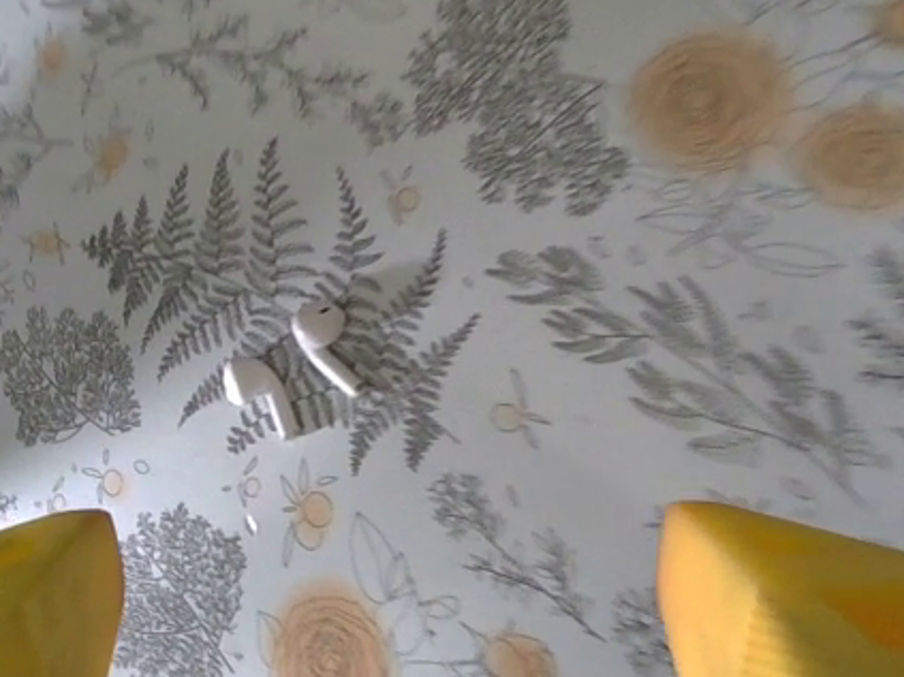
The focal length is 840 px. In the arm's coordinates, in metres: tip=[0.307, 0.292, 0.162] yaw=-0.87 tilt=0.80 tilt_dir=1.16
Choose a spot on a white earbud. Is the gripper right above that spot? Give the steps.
White earbud: at (319, 321)
Going straight down, the gripper lands at: (614, 488)
Gap right in the picture ≈ -0.083 m
Gap up in the picture ≈ 0.050 m
Picture right, in the arm's axes = (cos(yaw), sin(yaw)) = (cos(-0.87), sin(-0.87)) = (0.645, -0.764)
Picture up, in the arm's axes = (-sin(yaw), cos(yaw)) = (0.764, 0.645)
Move = gap right × picture right + gap up × picture up = -0.083 × (0.645, -0.764) + 0.050 × (0.764, 0.645) = (-0.015, 0.096) m
Target = tip + move = (0.307, 0.292) + (-0.015, 0.096) = (0.292, 0.388) m
Length of the move = √((-0.015)² + 0.096²) = 0.097 m
Lined up (within 0.02 m)? 0.097 ≥ 0.02, so no
